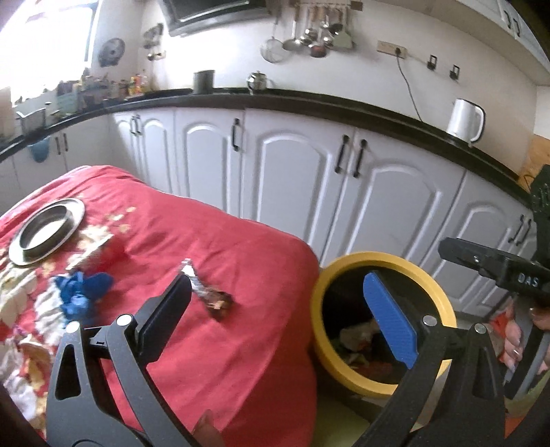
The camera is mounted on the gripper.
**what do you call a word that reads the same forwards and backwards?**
It's called a palindrome.

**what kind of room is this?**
A kitchen

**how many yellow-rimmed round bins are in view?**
Just one

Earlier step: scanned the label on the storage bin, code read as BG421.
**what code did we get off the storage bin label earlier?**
The storage bin label read BG421.

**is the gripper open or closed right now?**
It's open

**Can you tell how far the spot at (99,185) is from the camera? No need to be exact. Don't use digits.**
Fourteen inches.

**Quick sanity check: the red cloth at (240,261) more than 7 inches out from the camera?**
Yes.

